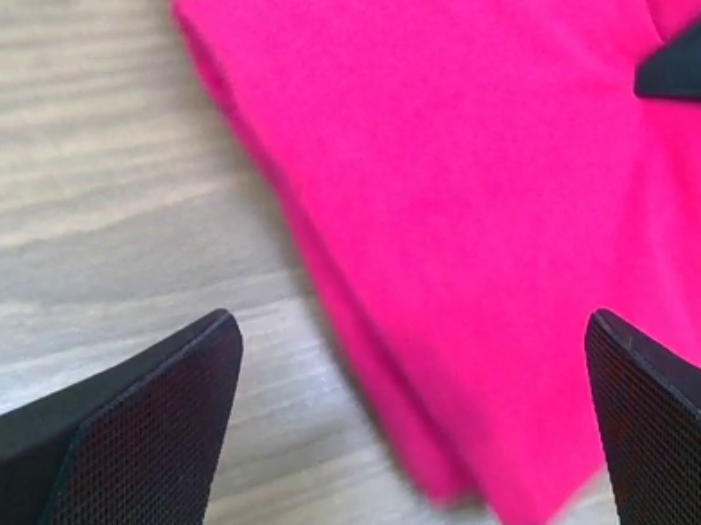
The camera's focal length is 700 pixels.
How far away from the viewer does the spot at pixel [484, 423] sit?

approximately 23.1cm

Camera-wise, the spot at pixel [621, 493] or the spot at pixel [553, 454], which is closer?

the spot at pixel [621, 493]

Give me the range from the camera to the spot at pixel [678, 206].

approximately 27.1cm

